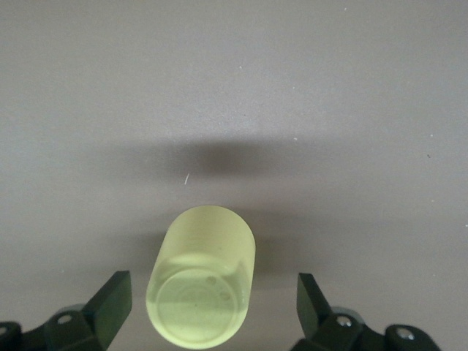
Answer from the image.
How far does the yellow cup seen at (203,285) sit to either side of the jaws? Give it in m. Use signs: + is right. -0.006
